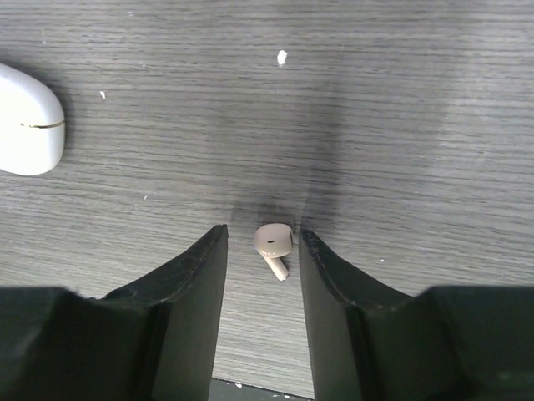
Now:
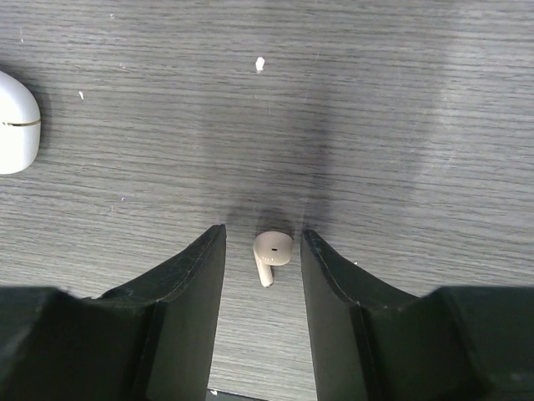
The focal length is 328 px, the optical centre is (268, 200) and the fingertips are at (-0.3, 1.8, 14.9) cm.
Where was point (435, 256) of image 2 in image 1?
[467, 253]
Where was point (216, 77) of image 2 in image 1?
[237, 72]
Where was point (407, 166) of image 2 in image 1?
[437, 161]
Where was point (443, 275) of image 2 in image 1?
[475, 272]
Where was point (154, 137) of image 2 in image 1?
[176, 135]
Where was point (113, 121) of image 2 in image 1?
[134, 120]
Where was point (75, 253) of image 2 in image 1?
[101, 250]
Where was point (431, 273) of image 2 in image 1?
[462, 271]
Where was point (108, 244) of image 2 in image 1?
[132, 241]
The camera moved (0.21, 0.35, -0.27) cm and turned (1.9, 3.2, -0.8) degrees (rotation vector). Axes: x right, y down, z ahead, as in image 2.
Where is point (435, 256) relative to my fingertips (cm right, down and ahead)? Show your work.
Match in image 1: (467, 253)
Lens distortion: small, but the point shifts too little to triangulate reliably
Depth by eye ≈ 14.5 cm
Right of the camera = (x - centre x) · depth / focal length = (435 - 268) · 14.5 / 328 = 7.4 cm
Down from the camera = (y - centre y) · depth / focal length = (256 - 200) · 14.5 / 328 = 2.5 cm
Offset = (right, down, depth) - fingertips = (7.4, 2.5, 14.5) - (-0.3, 1.8, 14.9) = (7.7, 0.7, -0.4) cm
Would closing now pinch that exact spot? no
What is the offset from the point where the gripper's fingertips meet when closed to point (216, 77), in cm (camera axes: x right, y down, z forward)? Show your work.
Match in image 1: (237, 72)
Lens distortion: small
Without the rotation = (237, 72) rotated by (-1.9, -3.2, 0.8) degrees = (221, 83)
Disparity in y = 83 - 77 = 6 px, too small to triangulate
Depth by eye ≈ 13.0 cm
Right of the camera = (x - centre x) · depth / focal length = (216 - 268) · 13.0 / 328 = -2.1 cm
Down from the camera = (y - centre y) · depth / focal length = (77 - 200) · 13.0 / 328 = -4.9 cm
Offset = (right, down, depth) - fingertips = (-2.1, -4.9, 13.0) - (-0.3, 1.8, 14.9) = (-1.8, -6.7, -1.9) cm
Would closing now pinch that exact spot? no
